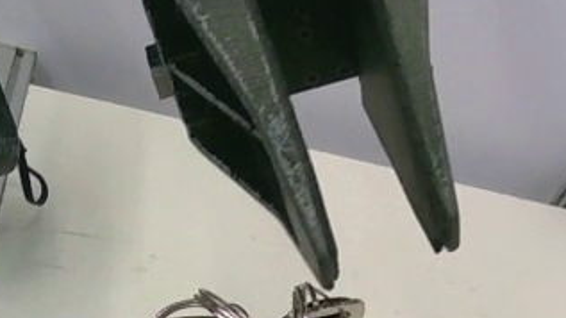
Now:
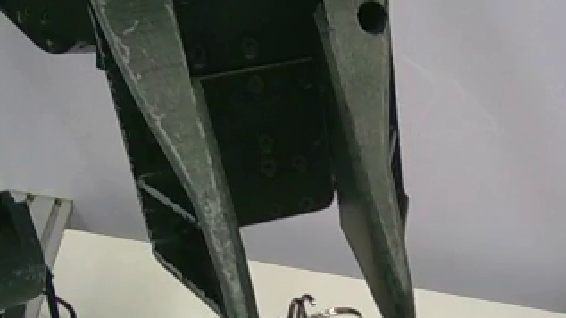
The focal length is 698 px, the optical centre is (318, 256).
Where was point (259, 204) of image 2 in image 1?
moved
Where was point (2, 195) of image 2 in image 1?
out of view
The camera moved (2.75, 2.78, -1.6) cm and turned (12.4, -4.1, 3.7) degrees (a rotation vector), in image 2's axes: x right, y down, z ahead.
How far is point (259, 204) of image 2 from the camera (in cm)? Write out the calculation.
In image 1: it moved, so can't triangulate
Estimated depth ≈ 22.3 cm
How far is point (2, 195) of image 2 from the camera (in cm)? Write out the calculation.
In image 1: out of view, so can't triangulate
Estimated depth ≈ 45.8 cm
